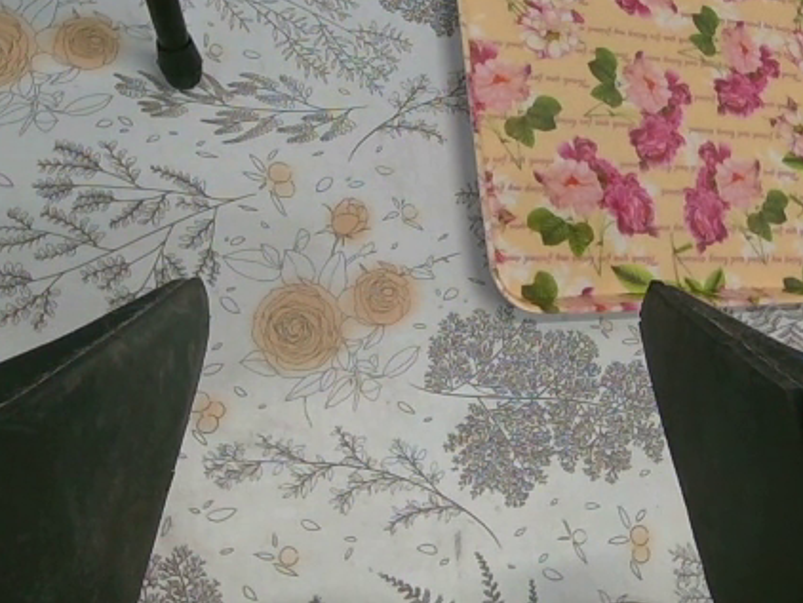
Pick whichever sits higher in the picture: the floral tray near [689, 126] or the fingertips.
The floral tray near [689, 126].

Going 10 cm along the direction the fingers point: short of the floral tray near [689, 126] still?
Yes.

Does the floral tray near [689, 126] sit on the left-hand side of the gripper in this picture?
No.

